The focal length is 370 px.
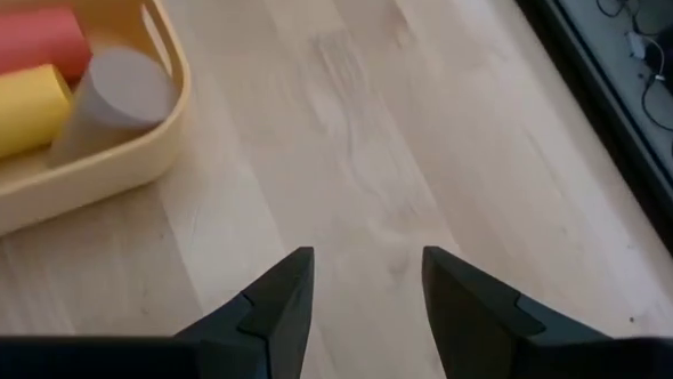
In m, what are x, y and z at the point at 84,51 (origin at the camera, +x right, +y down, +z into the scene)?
(-0.112, -0.061, 0.162)

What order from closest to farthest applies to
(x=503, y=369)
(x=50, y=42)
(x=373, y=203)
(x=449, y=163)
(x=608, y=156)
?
1. (x=503, y=369)
2. (x=50, y=42)
3. (x=373, y=203)
4. (x=449, y=163)
5. (x=608, y=156)

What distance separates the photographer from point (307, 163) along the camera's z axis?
20.4cm

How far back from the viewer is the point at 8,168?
0.157 meters

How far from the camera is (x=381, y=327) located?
7.30 inches

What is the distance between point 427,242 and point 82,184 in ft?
0.543

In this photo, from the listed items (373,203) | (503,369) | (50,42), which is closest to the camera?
(503,369)

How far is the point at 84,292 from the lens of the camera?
0.154 meters

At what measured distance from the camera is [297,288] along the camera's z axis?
0.079 meters

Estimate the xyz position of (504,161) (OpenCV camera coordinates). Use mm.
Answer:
(111, -18, 245)

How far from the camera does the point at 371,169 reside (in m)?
0.214

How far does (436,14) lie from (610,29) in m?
2.170

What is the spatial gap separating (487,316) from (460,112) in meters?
0.203

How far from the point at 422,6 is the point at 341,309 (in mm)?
222

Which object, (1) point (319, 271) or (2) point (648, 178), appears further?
(2) point (648, 178)

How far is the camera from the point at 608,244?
24.6cm

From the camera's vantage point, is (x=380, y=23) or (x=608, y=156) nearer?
(x=380, y=23)

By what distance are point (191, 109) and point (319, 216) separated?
8.9 centimetres

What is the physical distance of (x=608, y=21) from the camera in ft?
6.173

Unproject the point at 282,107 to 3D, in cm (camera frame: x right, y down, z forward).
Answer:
(-3.1, -4.6, 21.1)

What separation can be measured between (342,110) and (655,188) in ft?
0.751

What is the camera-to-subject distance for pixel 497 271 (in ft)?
0.708

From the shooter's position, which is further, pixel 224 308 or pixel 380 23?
pixel 380 23
